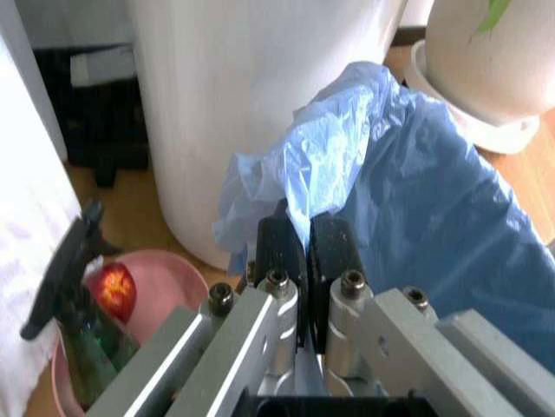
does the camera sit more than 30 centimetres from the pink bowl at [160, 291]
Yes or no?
Yes.
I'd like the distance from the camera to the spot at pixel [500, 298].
21.0 centimetres.
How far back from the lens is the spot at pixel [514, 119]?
72.3 centimetres.
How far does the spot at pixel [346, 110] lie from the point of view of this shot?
14.6 centimetres.
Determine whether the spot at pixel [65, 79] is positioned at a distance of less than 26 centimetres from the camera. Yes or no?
No.
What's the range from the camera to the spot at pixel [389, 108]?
18.9 centimetres.
